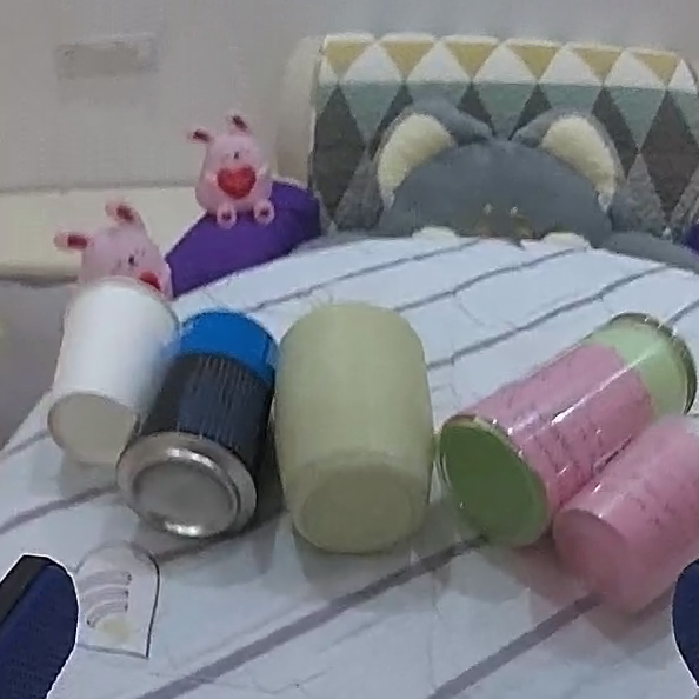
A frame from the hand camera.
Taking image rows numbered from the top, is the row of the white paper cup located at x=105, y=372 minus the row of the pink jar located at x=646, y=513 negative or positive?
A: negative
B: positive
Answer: A
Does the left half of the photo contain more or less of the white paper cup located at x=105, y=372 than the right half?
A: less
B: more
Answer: B
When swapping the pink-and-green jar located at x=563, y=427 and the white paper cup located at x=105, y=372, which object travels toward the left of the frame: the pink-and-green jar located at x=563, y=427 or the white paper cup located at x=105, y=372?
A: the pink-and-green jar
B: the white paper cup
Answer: A
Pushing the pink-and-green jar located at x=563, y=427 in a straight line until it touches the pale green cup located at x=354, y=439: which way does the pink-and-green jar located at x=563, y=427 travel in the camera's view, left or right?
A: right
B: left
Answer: B
